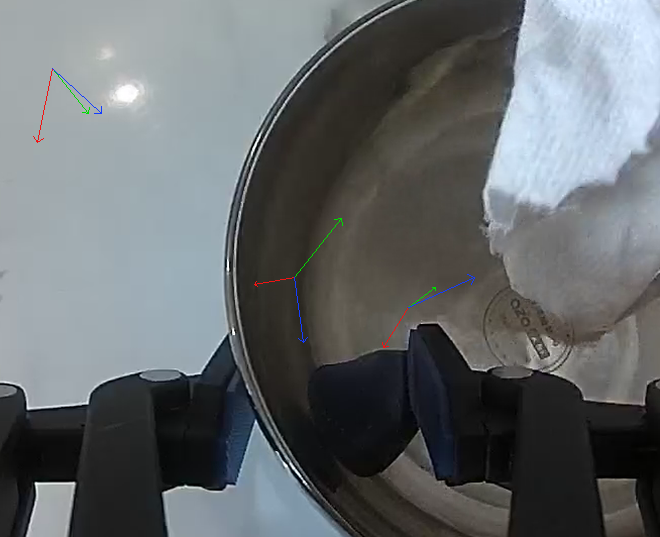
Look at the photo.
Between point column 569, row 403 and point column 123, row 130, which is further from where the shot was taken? point column 123, row 130
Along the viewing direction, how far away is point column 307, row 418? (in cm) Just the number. 13.0
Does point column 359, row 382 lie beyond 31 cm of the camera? no
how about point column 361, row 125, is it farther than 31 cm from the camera no
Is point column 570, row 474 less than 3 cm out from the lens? no
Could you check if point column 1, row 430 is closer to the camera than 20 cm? yes
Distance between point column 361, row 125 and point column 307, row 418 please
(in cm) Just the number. 6.0
